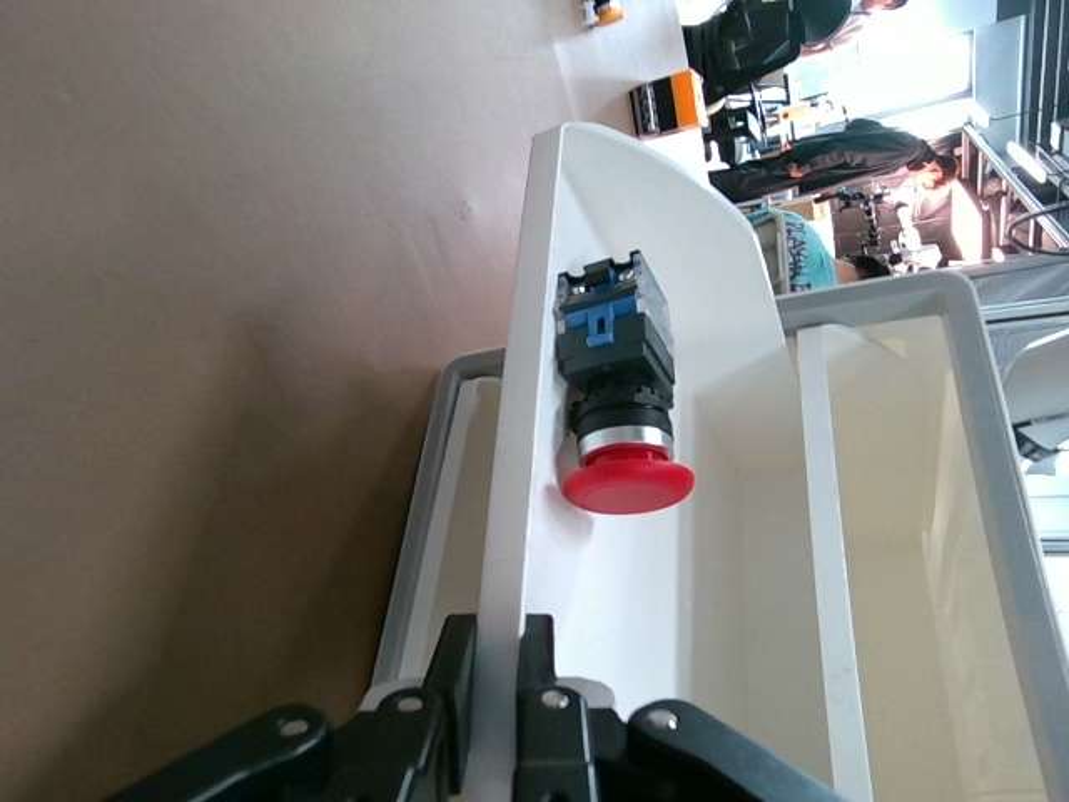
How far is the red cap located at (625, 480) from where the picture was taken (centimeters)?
19.5 cm.

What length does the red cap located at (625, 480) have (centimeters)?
3.9 cm.

